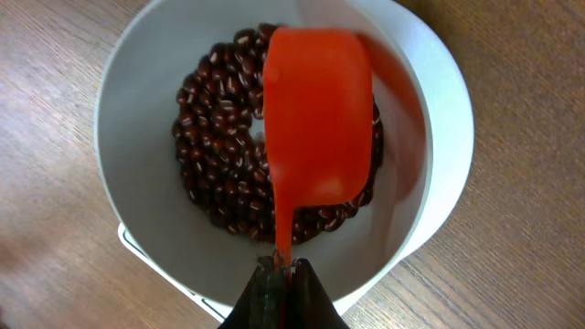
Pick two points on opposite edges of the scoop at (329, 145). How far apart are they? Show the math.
Real size ≈ 3.3 cm
Edge pixels: (266, 147), (370, 144)
Size in the image = √((370 - 266)² + (147 - 144)²) = 104 px
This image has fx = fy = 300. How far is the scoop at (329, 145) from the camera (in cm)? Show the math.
Distance from the camera = focal length × real size / size in the image = 300 × 3.3 / 104 = 9.5 cm
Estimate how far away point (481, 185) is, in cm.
16.5
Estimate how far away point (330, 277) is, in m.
0.121
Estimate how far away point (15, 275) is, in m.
0.276
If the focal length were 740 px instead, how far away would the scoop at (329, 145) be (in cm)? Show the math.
Distance from the camera = focal length × real size / size in the image = 740 × 3.3 / 104 = 23.5 cm
